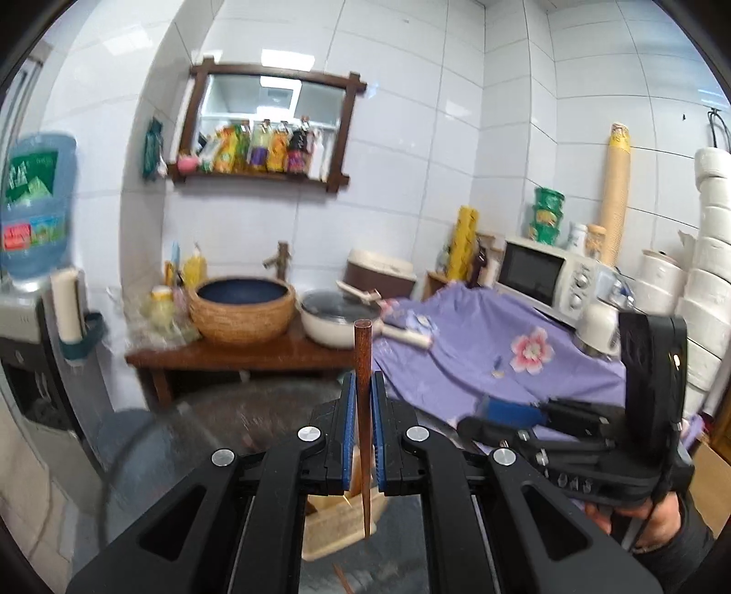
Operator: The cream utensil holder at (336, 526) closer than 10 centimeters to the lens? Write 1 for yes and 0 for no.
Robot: 0
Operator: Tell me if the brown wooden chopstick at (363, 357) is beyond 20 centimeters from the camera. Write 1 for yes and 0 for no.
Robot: 0
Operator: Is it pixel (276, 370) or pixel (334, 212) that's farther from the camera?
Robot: Out of pixel (276, 370) and pixel (334, 212), the one further from the camera is pixel (334, 212).
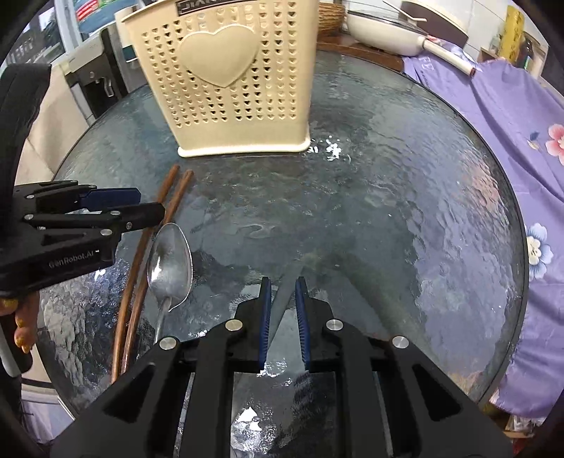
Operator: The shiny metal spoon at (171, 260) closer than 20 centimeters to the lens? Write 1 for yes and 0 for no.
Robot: 1
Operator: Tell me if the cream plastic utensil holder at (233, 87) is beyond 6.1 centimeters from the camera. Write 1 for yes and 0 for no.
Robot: 1
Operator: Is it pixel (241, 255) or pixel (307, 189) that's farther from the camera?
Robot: Out of pixel (241, 255) and pixel (307, 189), the one further from the camera is pixel (307, 189).
